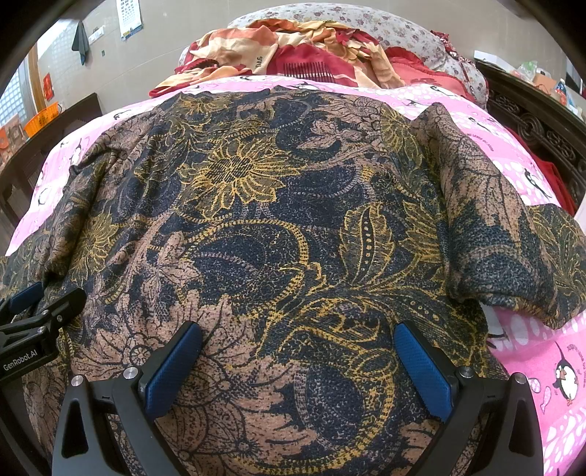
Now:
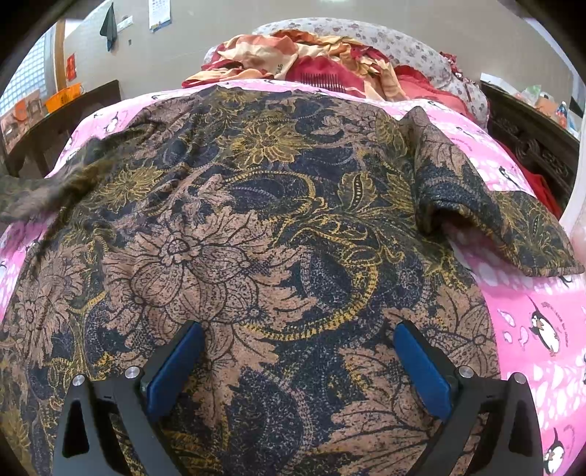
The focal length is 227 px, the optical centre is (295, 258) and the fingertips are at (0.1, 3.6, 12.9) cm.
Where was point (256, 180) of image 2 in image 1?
[227, 238]
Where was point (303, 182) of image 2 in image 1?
[290, 237]
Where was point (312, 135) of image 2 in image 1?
[299, 151]
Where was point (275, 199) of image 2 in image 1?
[254, 272]
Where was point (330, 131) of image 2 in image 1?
[323, 143]
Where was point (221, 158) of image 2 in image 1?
[181, 202]
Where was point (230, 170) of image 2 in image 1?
[193, 222]
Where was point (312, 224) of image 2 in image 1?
[306, 317]
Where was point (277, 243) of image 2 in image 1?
[261, 351]
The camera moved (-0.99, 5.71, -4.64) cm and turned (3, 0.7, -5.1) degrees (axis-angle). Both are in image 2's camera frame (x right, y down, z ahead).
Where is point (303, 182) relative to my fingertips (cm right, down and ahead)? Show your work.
Match in image 1: (290, 237)
Lens distortion: small
Corrected for the turn = (290, 237) rotated by (-3, -0.7, 5.1) degrees = (289, 248)
Shift in y = 248 − 182 = 66 px
Pixels from centre = 248 − 258 = -10 px
Depth = (focal length × move down − pixels from centre × move ahead) ÷ shift = (227 × 5.71 − (-10) × (-4.64)) ÷ 66 = (1296.17 − 46.4) ÷ 66 = 1249.77 ÷ 66 = 18.9 cm
Right of the camera ≈ 0.7 cm
Down from the camera ≈ -6.6 cm
From the fingertips = (right, down, depth) − fingertips = (0.7, -6.6, 18.9) − (0.1, 3.6, 12.9) = (0.6, -10.2, 6.0) cm
Is that point where the fingertips would close? no
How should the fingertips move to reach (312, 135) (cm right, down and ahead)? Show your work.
Match in image 1: (299, 151)
Lens distortion: too large to triangulate
Depth ≈ 22.0 cm
Right of the camera ≈ 1.9 cm
Down from the camera ≈ -13.5 cm
From the fingertips = (right, down, depth) − fingertips = (1.9, -13.5, 22.0) − (0.1, 3.6, 12.9) = (1.8, -17.1, 9.1) cm
Is that point where the fingertips would close? no
